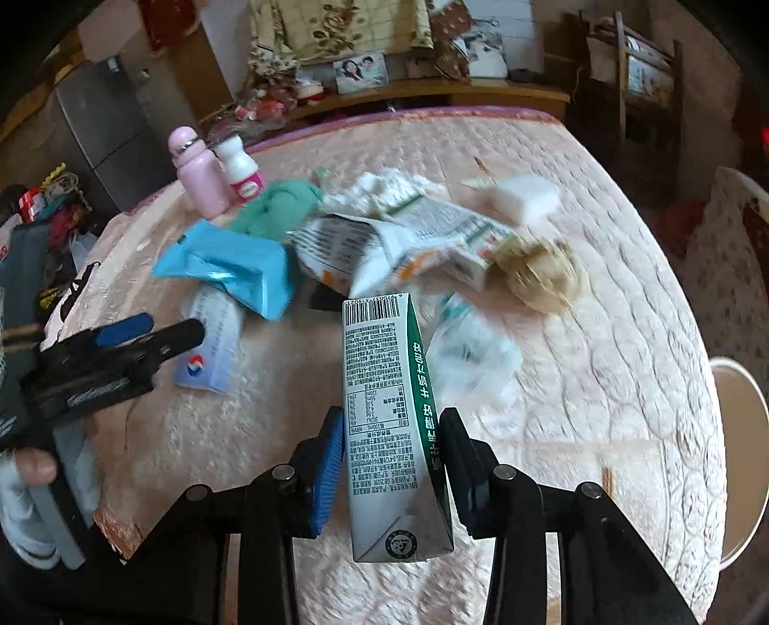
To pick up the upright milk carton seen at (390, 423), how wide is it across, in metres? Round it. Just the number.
0.03
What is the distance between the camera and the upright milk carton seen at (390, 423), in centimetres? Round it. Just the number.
9
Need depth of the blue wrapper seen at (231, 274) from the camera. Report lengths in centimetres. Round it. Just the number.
21
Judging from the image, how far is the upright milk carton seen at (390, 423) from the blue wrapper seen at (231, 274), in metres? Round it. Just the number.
0.18
